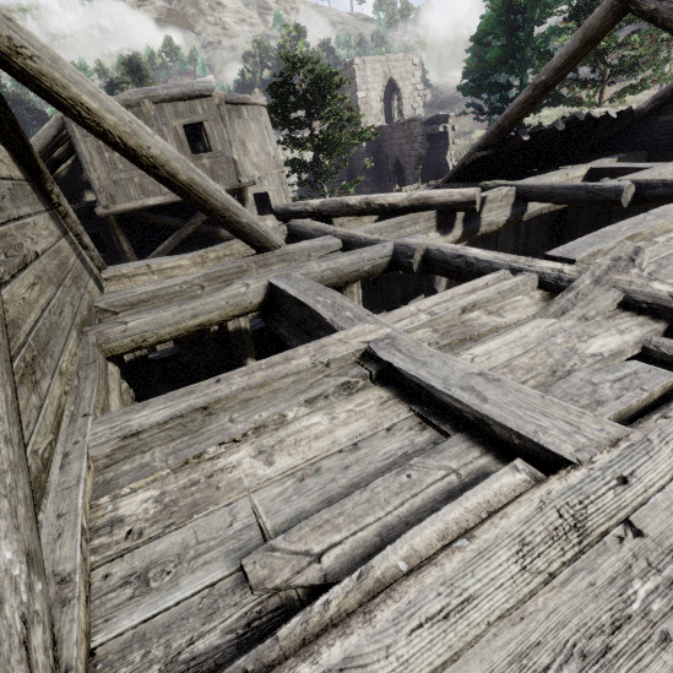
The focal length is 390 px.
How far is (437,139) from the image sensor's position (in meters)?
30.1

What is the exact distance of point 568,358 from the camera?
9.32 ft

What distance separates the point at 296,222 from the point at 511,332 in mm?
6698

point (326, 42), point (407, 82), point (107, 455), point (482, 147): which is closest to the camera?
point (107, 455)

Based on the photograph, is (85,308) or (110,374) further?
(85,308)

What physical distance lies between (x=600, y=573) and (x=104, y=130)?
216 inches

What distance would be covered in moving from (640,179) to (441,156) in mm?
25342

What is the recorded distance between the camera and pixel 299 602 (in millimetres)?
1594

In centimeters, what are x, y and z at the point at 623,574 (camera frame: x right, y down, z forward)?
(98, 82, 132)

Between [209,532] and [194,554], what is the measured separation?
125 mm

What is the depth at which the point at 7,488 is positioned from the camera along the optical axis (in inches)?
51.6

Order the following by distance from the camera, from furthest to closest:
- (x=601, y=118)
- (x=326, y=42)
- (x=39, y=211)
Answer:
(x=326, y=42), (x=601, y=118), (x=39, y=211)

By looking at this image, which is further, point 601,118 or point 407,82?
point 407,82

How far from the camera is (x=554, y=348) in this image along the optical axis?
2.97m

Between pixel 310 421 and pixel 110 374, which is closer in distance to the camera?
pixel 310 421

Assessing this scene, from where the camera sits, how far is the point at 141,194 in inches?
518

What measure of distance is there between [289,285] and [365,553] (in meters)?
3.64

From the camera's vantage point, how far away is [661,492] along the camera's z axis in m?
1.57

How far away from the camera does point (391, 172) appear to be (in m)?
30.9

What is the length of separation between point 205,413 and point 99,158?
1316 centimetres

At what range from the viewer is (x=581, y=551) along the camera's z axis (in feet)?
4.76

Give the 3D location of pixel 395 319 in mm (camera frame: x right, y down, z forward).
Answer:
(540, -151, 3634)

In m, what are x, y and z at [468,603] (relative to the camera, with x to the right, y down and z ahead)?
(0.45, 0.91, 1.30)
